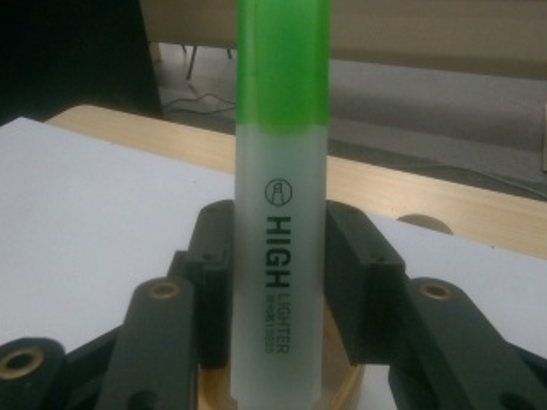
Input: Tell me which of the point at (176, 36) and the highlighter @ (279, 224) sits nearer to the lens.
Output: highlighter @ (279, 224)
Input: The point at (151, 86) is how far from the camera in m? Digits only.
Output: 1.278
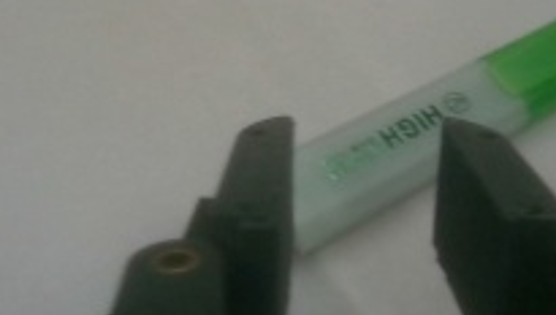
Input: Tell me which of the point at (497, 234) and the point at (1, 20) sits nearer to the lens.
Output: point at (497, 234)
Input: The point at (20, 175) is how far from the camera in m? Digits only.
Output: 0.171
